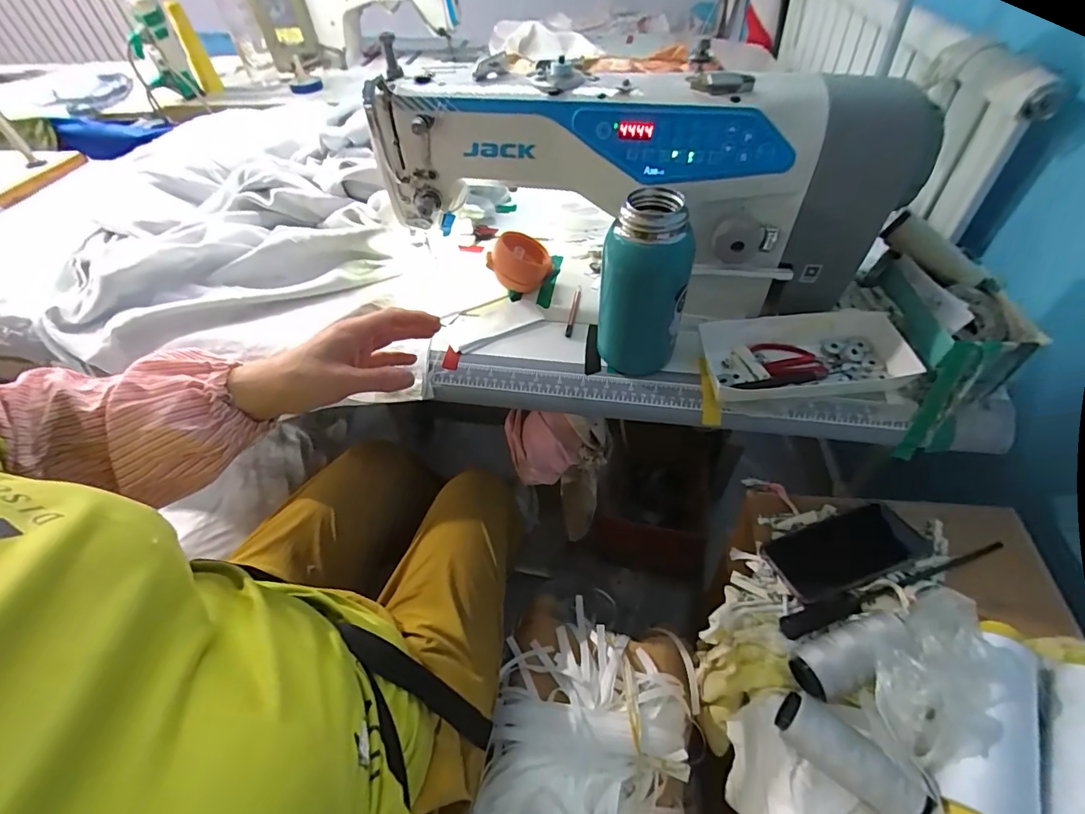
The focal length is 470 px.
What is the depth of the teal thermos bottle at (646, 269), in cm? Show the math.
Opposite edges: (653, 187), (640, 376)
True size parallel to the image plane ≈ 18.0 cm
Size in the image = √((653 − 640)² + (376 − 187)²) = 189 px
Distance from the camera = focal length × true size / size in the image = 470 × 18.0 / 189 = 44.8 cm
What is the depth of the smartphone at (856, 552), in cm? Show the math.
Opposite edges: (779, 576), (911, 526)
True size parallel to the image plane ≈ 15.8 cm
Size in the image = √((911 − 779)² + (576 − 526)²) = 141 px
Distance from the camera = focal length × true size / size in the image = 470 × 15.8 / 141 = 52.7 cm
